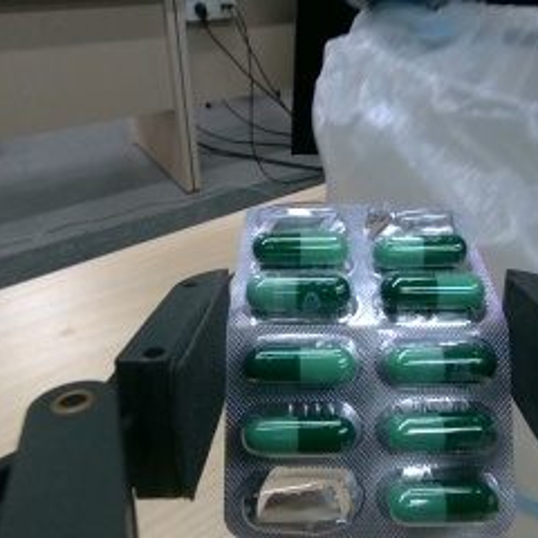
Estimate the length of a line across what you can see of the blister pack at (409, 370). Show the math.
Real size ≈ 5.2 cm
Edge pixels: (227, 370), (509, 370)
Apparent size = 509 − 227 = 282 px
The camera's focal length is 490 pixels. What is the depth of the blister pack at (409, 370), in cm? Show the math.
Distance from the camera = focal length × real size ÷ apparent size = 490 × 5.2 ÷ 282 = 9.0 cm
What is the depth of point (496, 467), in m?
0.09
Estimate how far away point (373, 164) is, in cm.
17.9
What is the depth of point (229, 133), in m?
2.12
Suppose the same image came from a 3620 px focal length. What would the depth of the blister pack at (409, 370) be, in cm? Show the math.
Distance from the camera = focal length × real size ÷ apparent size = 3620 × 5.2 ÷ 282 = 66.8 cm
